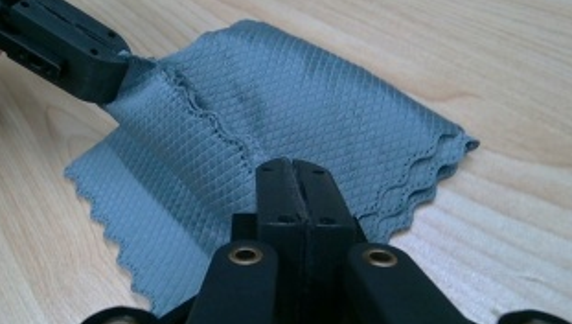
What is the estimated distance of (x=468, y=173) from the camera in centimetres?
14.7

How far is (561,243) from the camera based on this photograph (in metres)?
0.128

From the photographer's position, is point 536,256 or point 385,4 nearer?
point 536,256

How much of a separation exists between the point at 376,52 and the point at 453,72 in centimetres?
3.5

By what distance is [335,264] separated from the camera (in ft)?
0.252

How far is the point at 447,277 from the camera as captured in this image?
0.126 metres

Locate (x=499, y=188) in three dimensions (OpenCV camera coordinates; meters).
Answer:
(0.073, 0.009, 0.142)

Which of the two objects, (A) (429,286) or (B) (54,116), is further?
(B) (54,116)

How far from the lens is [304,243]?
0.077 metres

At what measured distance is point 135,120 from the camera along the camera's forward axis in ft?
0.490

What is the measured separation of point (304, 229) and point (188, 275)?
0.209ft

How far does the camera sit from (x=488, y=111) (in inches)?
6.38

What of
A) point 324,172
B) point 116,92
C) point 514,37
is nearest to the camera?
point 324,172

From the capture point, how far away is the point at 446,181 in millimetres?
146

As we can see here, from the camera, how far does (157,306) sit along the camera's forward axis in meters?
0.117

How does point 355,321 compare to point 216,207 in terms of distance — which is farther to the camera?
point 216,207

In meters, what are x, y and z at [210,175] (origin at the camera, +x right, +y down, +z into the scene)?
(-0.025, 0.005, 0.129)

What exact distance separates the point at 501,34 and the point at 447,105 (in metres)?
0.051

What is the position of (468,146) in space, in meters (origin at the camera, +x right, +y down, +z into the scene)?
(0.066, -0.005, 0.151)

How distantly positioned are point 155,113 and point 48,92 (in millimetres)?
101

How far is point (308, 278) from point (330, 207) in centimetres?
1.5

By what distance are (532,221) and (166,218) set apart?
0.124 meters

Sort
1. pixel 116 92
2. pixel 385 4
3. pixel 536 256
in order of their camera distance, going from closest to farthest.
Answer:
pixel 536 256 < pixel 116 92 < pixel 385 4
